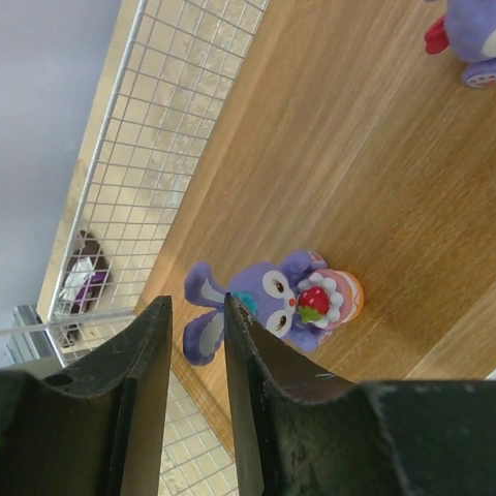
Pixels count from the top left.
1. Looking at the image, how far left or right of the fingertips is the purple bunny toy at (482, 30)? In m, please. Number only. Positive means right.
0.080
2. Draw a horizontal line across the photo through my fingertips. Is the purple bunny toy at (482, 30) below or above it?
above
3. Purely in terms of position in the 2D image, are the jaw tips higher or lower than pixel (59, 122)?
lower
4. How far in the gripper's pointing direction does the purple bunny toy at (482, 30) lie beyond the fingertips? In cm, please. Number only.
3.8
